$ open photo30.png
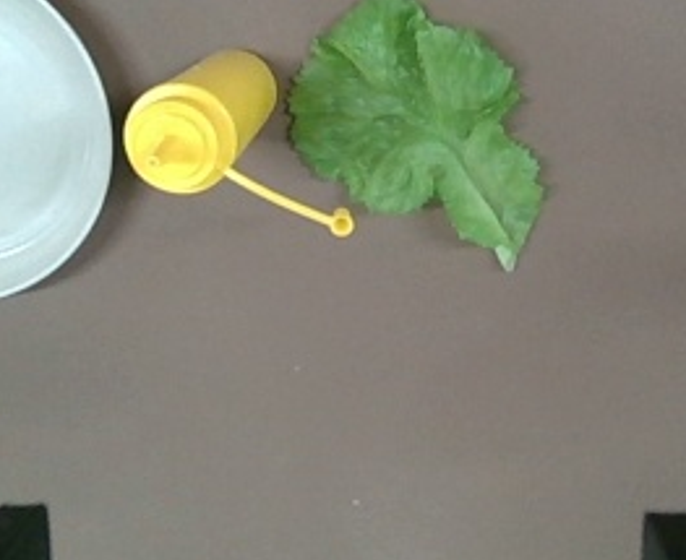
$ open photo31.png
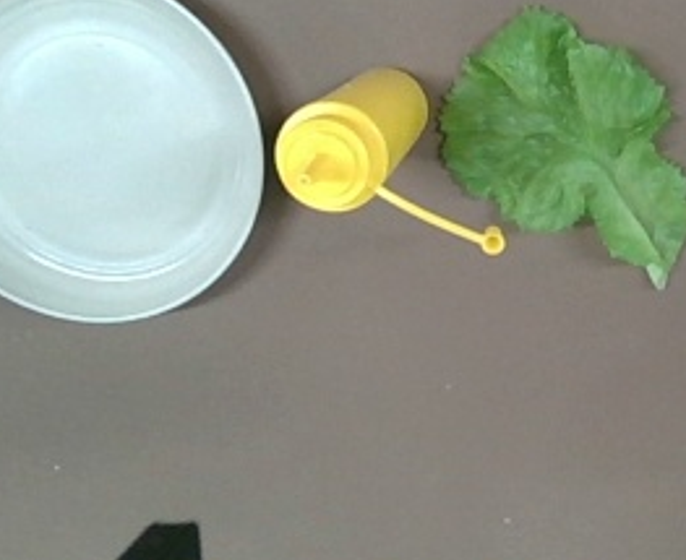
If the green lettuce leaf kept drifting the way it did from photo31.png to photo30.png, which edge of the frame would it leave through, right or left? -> left
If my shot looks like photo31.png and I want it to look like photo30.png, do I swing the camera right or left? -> right
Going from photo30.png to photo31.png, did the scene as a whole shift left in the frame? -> no
